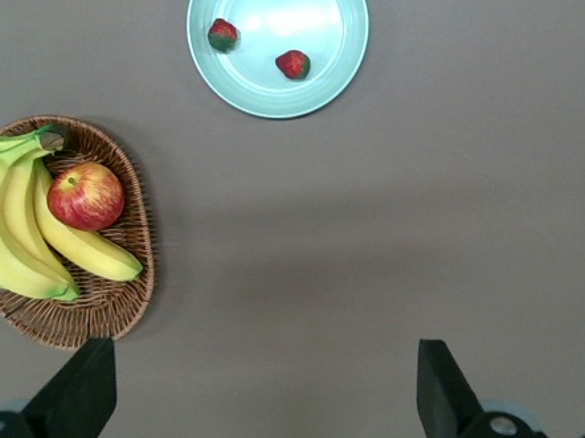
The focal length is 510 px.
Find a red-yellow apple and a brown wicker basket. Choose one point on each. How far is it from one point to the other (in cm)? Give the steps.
Red-yellow apple: at (86, 200), depth ≈ 53.8 cm
Brown wicker basket: at (109, 308), depth ≈ 61.4 cm
Offset in the image plane ≈ 13.7 cm
Depth offset = 61.4 - 53.8 = 7.6 cm
Straight-line distance = √(offset in the image plane² + depth offset²) = √(13.7² + 7.6²) = 15.7 cm
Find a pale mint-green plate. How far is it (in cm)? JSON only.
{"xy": [306, 5], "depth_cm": 56.7}
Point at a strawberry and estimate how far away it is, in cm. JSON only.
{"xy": [291, 64], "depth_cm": 55.5}
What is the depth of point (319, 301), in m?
0.620
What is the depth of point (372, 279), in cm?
61.5
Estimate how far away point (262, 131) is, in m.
0.596
